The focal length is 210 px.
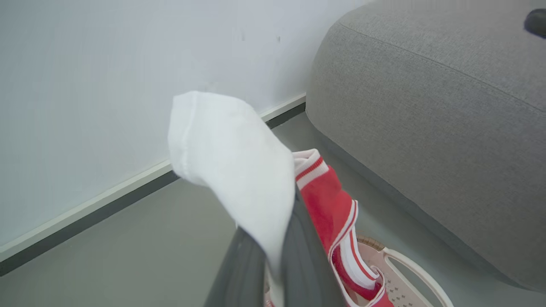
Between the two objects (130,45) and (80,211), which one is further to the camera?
(80,211)

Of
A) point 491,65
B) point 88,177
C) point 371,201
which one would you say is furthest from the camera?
point 371,201

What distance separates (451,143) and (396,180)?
10.8 centimetres

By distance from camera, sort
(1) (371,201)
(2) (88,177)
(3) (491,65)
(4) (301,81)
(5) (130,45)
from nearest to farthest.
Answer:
(3) (491,65), (5) (130,45), (2) (88,177), (1) (371,201), (4) (301,81)

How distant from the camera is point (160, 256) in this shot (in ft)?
1.33

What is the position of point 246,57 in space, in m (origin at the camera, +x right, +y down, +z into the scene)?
(-0.064, -0.231, 0.450)

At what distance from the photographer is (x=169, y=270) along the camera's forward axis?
39.3 cm

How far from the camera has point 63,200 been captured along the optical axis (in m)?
0.39

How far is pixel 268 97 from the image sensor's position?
0.57 m

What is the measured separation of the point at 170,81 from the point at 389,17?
0.41 meters

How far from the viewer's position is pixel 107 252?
15.65 inches

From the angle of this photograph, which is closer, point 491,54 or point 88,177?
point 491,54

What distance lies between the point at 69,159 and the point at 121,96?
0.499ft

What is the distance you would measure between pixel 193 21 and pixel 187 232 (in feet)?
1.34

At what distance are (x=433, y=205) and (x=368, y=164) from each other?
0.405ft

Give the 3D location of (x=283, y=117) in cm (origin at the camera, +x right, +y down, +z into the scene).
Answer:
(2.6, -14.1, 64.3)

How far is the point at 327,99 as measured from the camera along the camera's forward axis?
406mm

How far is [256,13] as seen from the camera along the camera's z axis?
402mm

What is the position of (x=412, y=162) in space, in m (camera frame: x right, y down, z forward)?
(0.219, 0.001, 0.325)

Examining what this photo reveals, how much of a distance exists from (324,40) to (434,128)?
9.74 inches

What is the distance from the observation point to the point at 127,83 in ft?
1.12

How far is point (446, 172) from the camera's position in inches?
11.47

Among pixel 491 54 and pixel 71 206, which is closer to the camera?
pixel 491 54
